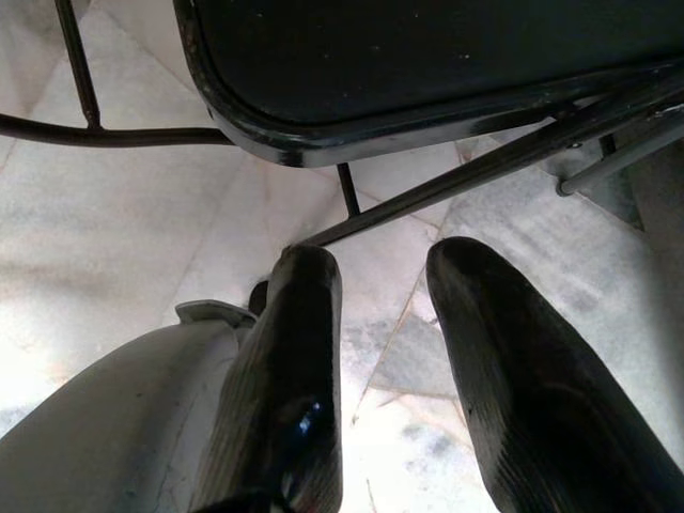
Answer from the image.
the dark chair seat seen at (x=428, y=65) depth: 0.217 metres
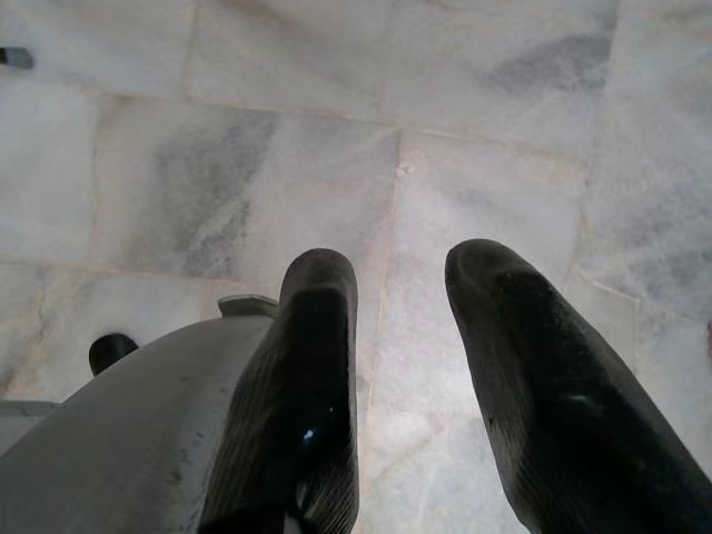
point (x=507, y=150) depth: 0.643 metres
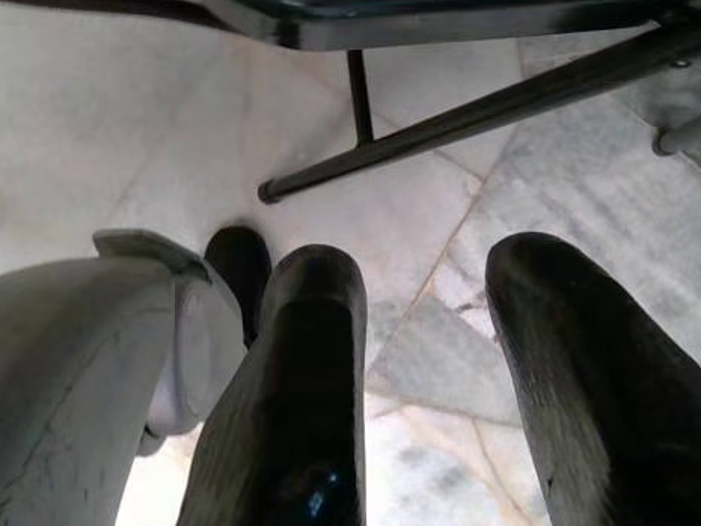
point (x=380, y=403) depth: 0.650 metres
